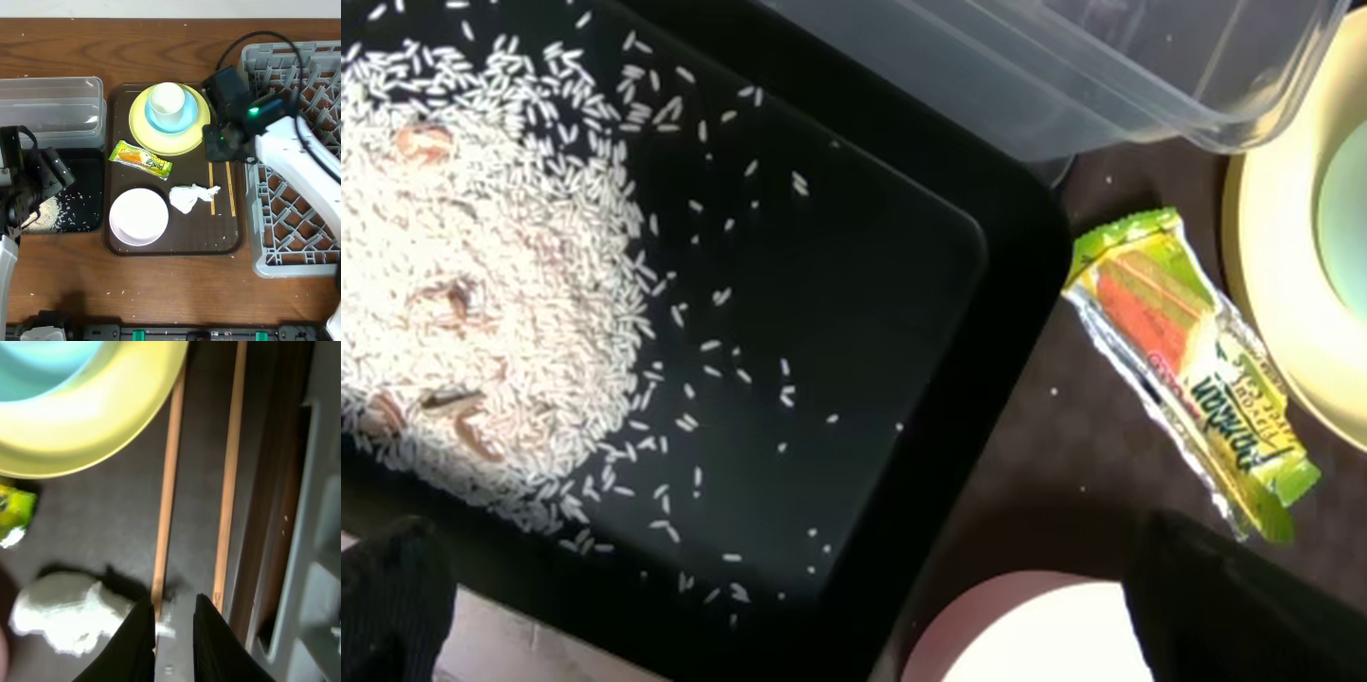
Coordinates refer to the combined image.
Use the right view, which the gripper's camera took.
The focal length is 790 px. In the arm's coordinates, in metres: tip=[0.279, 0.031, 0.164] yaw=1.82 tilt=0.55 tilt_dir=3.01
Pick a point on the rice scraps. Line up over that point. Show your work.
Rice scraps: pixel (441, 329)
Going straight down, the gripper lands at: (664, 403)
Error right in the image ≈ -0.070 m
Error up in the image ≈ 0.024 m
Image right, in the arm's axes = (cos(yaw), sin(yaw)) = (cos(1.82), sin(1.82)) = (-0.247, 0.969)
Image up, in the arm's axes = (-sin(yaw), cos(yaw)) = (-0.969, -0.247)
Move = error right × image right + error up × image up = -0.070 × (-0.247, 0.969) + 0.024 × (-0.969, -0.247) = (-0.006, -0.074) m
Target = tip + move = (0.279, 0.031) + (-0.006, -0.074) = (0.273, -0.043) m
Length of the move = √((-0.006)² + (-0.074)²) = 0.074 m
Lined up before the move (within 0.02 m)? 0.074 ≥ 0.02, so no
